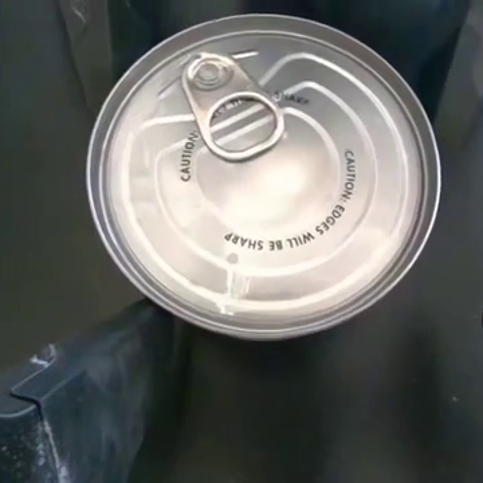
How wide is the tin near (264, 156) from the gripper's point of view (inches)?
~3.0 inches
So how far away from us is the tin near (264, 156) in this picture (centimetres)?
~10.2 centimetres
